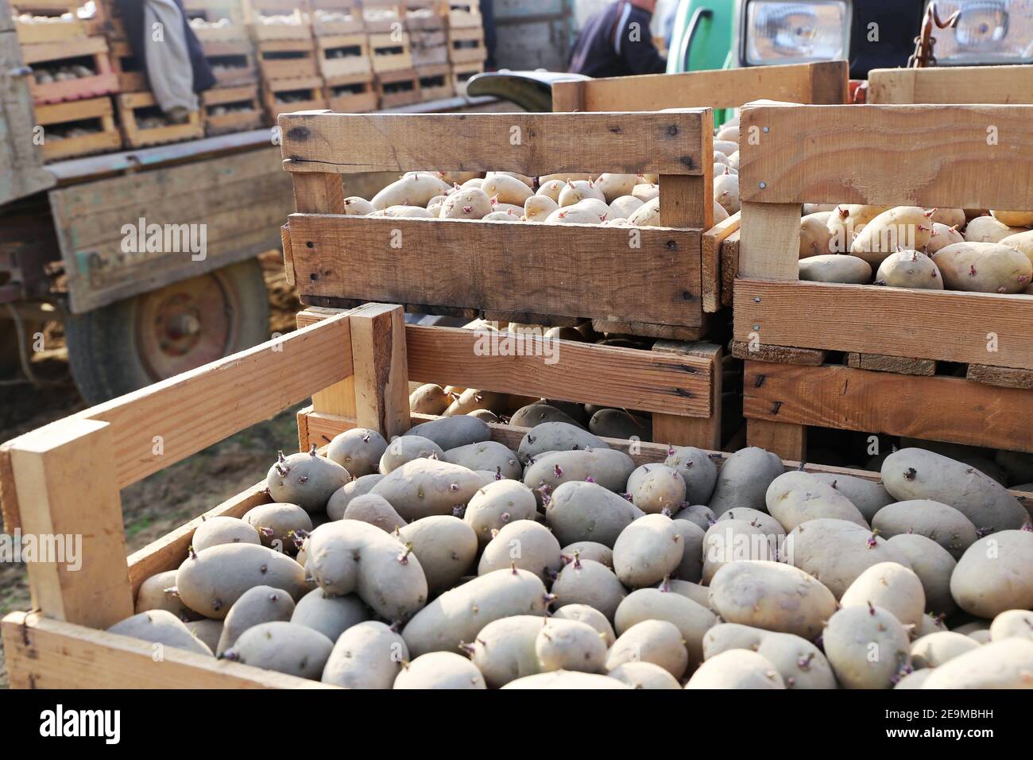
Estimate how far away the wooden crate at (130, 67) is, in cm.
650.8
